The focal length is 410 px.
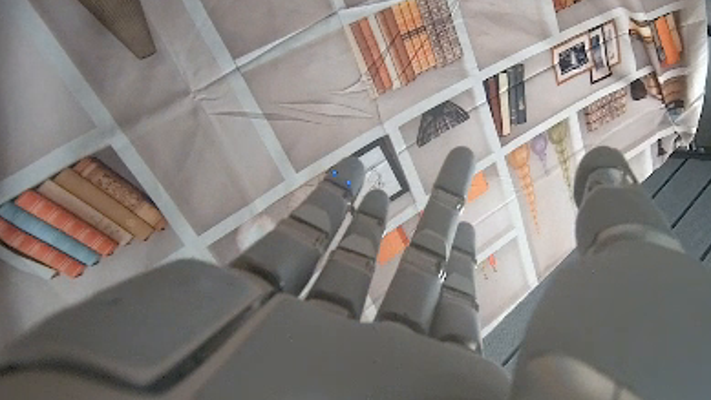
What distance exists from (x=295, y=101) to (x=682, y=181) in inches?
79.81

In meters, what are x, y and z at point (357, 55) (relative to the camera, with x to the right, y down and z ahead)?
(0.009, -0.197, 0.635)

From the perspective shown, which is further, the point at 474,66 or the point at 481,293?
the point at 481,293

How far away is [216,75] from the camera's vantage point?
58.3 centimetres

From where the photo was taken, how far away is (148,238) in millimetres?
588

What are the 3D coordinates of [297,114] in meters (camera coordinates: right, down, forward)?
(-0.076, -0.111, 0.623)

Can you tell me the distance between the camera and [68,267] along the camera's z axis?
0.565m

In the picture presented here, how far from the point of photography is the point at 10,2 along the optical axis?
51.4cm

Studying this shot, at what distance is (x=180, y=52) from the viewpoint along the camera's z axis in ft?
1.860

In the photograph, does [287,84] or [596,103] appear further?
[596,103]

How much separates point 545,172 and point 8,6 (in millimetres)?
798

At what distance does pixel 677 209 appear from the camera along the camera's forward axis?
5.335 ft

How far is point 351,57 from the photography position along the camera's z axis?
0.633 metres

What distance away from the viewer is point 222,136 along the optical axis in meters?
0.595

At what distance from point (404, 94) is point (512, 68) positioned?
9.02 inches

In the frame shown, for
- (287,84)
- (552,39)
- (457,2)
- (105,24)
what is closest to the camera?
(105,24)

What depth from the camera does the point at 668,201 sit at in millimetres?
1682

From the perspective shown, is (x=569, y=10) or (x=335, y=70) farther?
(x=569, y=10)

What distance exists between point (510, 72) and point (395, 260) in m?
0.387

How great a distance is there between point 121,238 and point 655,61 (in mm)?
1080

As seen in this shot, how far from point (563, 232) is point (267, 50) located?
2.224 ft

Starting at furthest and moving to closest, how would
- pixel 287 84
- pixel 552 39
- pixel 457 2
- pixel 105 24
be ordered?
pixel 552 39
pixel 457 2
pixel 287 84
pixel 105 24

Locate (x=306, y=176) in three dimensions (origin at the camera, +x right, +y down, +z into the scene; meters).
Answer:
(-0.066, -0.031, 0.640)
